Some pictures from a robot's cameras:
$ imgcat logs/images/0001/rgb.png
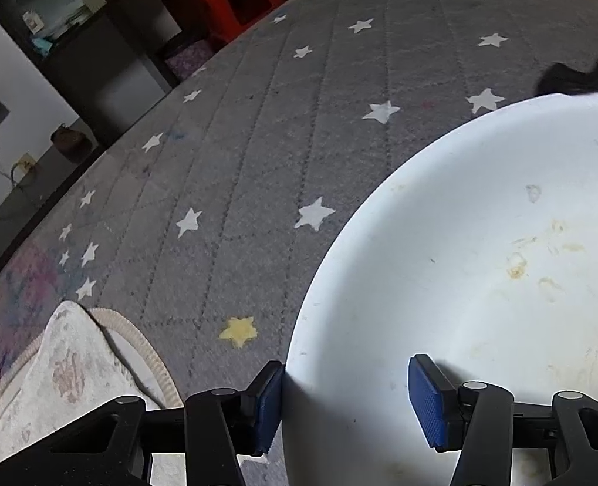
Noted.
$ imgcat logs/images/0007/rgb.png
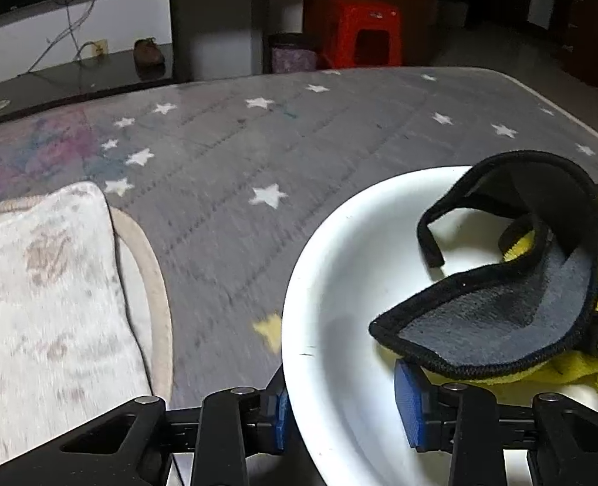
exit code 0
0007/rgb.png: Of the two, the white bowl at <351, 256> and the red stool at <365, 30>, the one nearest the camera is the white bowl.
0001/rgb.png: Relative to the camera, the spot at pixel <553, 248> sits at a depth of 15.5cm.
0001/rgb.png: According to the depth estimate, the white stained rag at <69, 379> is 27.4cm from the camera.
